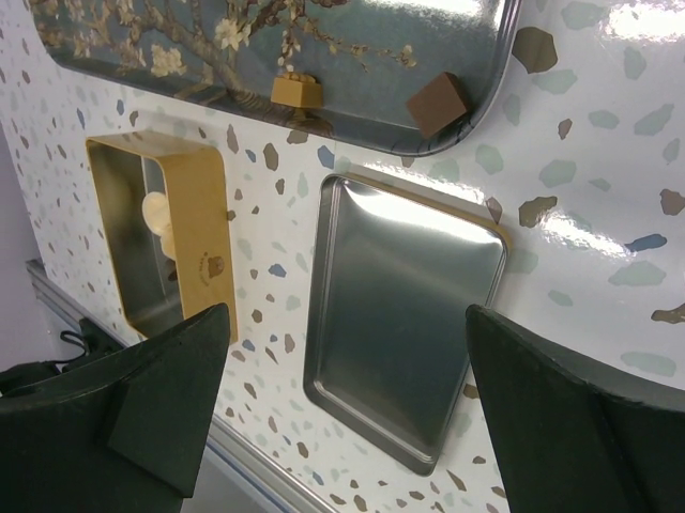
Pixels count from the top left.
checking depth order, the gold tin located at [203, 214] or the brown square located at [437, 104] nearer the camera? Use a full sentence. In this photo, of the gold tin located at [203, 214] and the brown square located at [437, 104], the one closer to the camera is the brown square.
Camera distance of the spot at pixel [230, 283], in centimetres? Use a full sentence. The camera's distance to the spot at pixel [230, 283] comes out to 37.1 cm.
Can you see whether the spot at pixel [600, 366] or the spot at pixel [191, 16] is farther from the camera? Use a full sentence. Of the spot at pixel [600, 366] and the spot at pixel [191, 16], the one sitting further away is the spot at pixel [191, 16].
Work out which of the spot at pixel [381, 375] and the spot at pixel [377, 53] is closer to the camera. Use a full sentence. In the comparison between the spot at pixel [381, 375] and the spot at pixel [377, 53], the closer to the camera is the spot at pixel [377, 53].
Say whether the spot at pixel [591, 45] is located less than 30 cm from the camera that shot this. Write 1 for yes and 0 for no. 1
How much distance separates the camera from the spot at pixel [73, 460], in centimetres? Use a full sentence. The depth at the spot at pixel [73, 460] is 6.5 cm.
